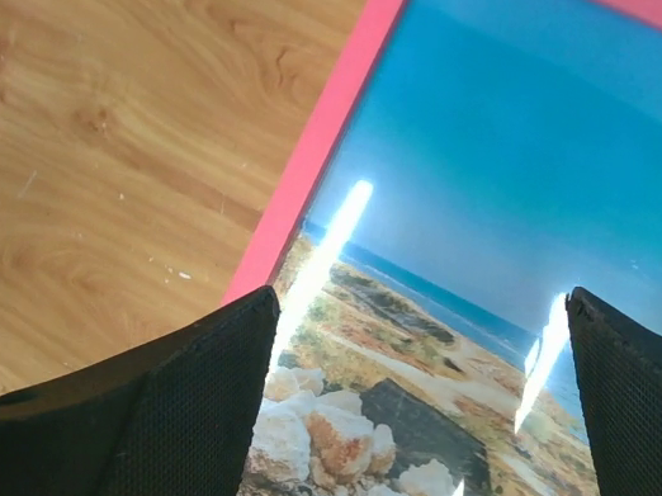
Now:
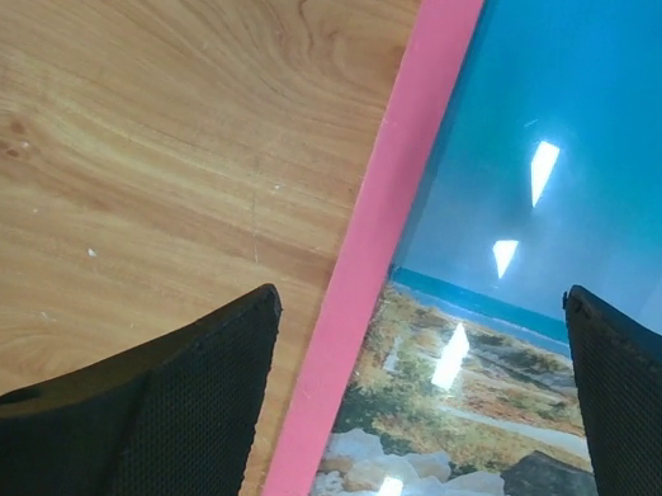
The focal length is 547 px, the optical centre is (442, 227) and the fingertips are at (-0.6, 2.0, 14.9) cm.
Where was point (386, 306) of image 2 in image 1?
[295, 247]
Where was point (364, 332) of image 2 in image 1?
[273, 265]
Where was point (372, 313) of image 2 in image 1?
[281, 252]
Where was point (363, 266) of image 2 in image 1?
[280, 218]
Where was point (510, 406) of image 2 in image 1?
[371, 337]
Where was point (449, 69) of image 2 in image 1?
[349, 96]
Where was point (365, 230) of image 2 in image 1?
[285, 193]
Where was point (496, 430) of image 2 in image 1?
[360, 356]
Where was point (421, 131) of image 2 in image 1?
[327, 130]
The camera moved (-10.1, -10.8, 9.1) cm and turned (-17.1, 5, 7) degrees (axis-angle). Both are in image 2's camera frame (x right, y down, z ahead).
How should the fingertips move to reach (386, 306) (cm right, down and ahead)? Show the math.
Match in image 1: (295, 247)
Lens distortion: small
Corrected for the turn = (295, 247) rotated by (17.1, -5, -7) degrees = (230, 101)
Disparity in y = 101 − 306 = -205 px
Pixels from centre = 101 − 227 = -126 px
Depth = (focal length × move down − pixels from centre × move ahead) ÷ disparity = (547 × (-10.8) − (-126) × 9.1) ÷ (-205) = (-5907.6 − (-1146.6)) ÷ (-205) = -4761 ÷ (-205) = 23.2 cm
Right of the camera = (x − centre x) × depth ÷ focal length = (386 − 442) × 23.2 ÷ 547 = -2.4 cm
Down from the camera = (y − centre y) × depth ÷ focal length = (306 − 227) × 23.2 ÷ 547 = 3.4 cm
From the fingertips = (right, down, depth) − fingertips = (-2.4, 3.4, 23.2) − (-0.6, 2.0, 14.9) = (-1.8, 1.4, 8.3) cm
Would the fingertips close on that exact spot? no
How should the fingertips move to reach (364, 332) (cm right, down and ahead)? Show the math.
Match in image 1: (273, 265)
Lens distortion: small
Corrected for the turn = (273, 265) rotated by (17.1, -5, -7) degrees = (211, 123)
Disparity in y = 123 − 332 = -209 px
Pixels from centre = 123 − 227 = -104 px
Depth = (focal length × move down − pixels from centre × move ahead) ÷ disparity = (547 × (-10.8) − (-104) × 9.1) ÷ (-209) = (-5907.6 − (-946.4)) ÷ (-209) = -4961.2 ÷ (-209) = 23.7 cm
Right of the camera = (x − centre x) × depth ÷ focal length = (364 − 442) × 23.7 ÷ 547 = -3.4 cm
Down from the camera = (y − centre y) × depth ÷ focal length = (332 − 227) × 23.7 ÷ 547 = 4.5 cm
From the fingertips = (right, down, depth) − fingertips = (-3.4, 4.5, 23.7) − (-0.6, 2.0, 14.9) = (-2.8, 2.5, 8.8) cm
Would the fingertips close on that exact spot? no
